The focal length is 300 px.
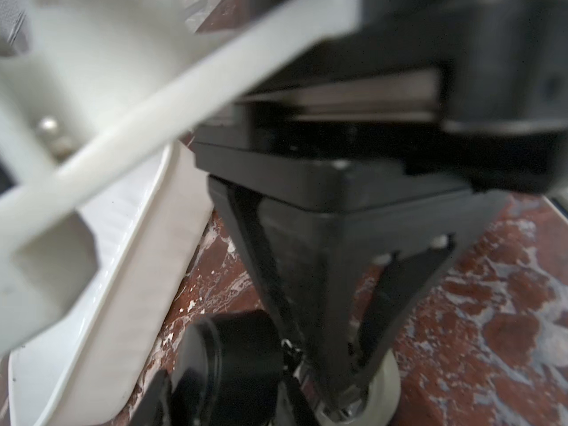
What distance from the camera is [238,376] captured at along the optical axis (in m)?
0.078

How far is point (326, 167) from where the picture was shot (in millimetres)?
55

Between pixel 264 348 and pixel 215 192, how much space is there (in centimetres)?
4.7

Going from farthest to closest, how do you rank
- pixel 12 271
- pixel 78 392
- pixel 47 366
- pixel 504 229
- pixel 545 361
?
1. pixel 47 366
2. pixel 78 392
3. pixel 504 229
4. pixel 545 361
5. pixel 12 271

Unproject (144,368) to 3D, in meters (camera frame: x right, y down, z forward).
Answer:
(-0.113, 0.118, 0.224)

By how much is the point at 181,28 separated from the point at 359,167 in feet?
0.134

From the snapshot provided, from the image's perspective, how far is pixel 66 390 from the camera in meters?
0.168

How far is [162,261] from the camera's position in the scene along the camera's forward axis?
210 mm

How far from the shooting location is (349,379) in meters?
0.099

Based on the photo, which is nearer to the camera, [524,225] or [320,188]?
[320,188]

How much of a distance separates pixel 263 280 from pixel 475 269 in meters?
0.091

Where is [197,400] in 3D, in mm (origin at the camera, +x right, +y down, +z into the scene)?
(-23, 46, 76)

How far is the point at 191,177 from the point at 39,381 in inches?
8.65

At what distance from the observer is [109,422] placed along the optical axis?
223 millimetres

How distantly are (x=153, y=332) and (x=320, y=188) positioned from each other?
0.707ft

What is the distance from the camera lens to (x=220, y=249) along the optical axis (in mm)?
230

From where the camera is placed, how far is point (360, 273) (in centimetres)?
7.0

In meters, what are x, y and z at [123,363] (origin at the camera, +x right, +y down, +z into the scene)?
(-0.118, 0.104, 0.201)

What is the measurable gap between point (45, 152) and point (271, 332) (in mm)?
73

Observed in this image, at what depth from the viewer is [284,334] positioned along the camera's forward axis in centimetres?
10.4

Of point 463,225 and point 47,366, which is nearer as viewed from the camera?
point 463,225

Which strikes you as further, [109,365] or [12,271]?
[109,365]

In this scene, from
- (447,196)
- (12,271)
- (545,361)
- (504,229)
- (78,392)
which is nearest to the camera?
(12,271)
